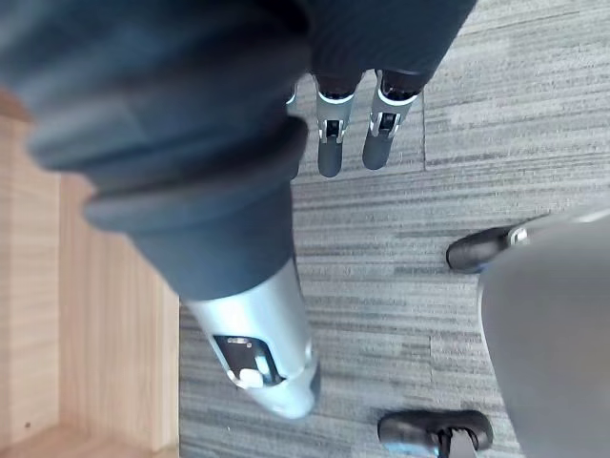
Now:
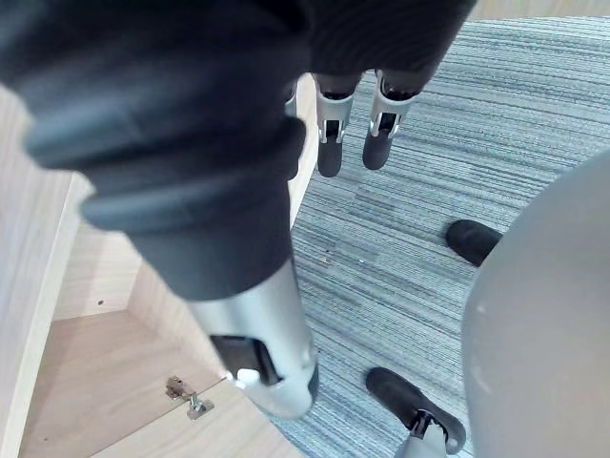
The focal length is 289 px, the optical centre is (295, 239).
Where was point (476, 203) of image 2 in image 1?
[299, 213]
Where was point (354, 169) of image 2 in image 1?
hidden
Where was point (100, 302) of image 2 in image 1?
[27, 425]
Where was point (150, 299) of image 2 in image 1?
[75, 404]
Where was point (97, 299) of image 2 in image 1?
[22, 423]
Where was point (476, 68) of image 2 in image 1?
hidden
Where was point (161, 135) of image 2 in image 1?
on the gripper
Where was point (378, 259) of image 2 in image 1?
hidden
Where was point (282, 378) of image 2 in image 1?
on the gripper
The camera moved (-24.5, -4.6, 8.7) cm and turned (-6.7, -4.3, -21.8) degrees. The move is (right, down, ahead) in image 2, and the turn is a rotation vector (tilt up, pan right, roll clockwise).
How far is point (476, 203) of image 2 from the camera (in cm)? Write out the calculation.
Match in image 1: (299, 213)
Lens distortion: small
Corrected for the turn = (299, 213) rotated by (6.7, 4.3, 21.8) degrees = (337, 187)
Parallax in x = 337 - 476 = -139 px
Pixels from centre = 337 - 295 = 42 px
Depth = (focal length · move right - pixels from centre · move ahead) / parallax = (289 · (-24.5) - 42 · 8.7) / (-139) = (-7080.5 - 365.4) / (-139) = -7445.9 / (-139) = 53.6 cm
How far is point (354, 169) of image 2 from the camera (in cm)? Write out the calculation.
Match in image 1: hidden, so can't triangulate
Estimated depth ≈ 63.2 cm
